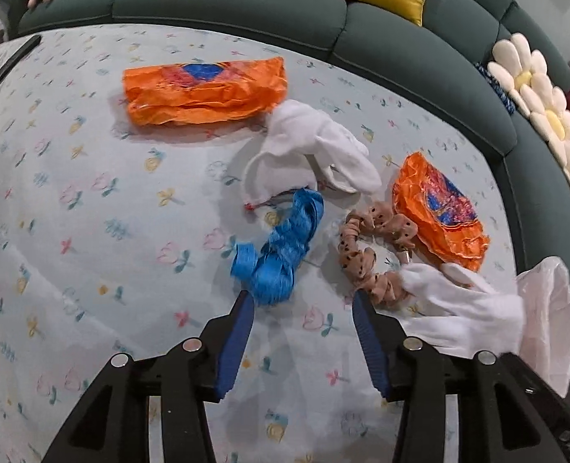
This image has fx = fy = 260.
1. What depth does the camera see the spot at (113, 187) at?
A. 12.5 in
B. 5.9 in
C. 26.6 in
B
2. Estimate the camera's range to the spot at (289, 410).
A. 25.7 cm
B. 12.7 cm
B
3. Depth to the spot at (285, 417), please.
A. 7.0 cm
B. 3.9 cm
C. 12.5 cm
C
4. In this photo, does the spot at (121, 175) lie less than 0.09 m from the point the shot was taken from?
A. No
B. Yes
A
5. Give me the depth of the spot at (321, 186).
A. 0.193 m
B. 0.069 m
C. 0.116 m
A
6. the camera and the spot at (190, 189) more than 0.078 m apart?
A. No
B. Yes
B
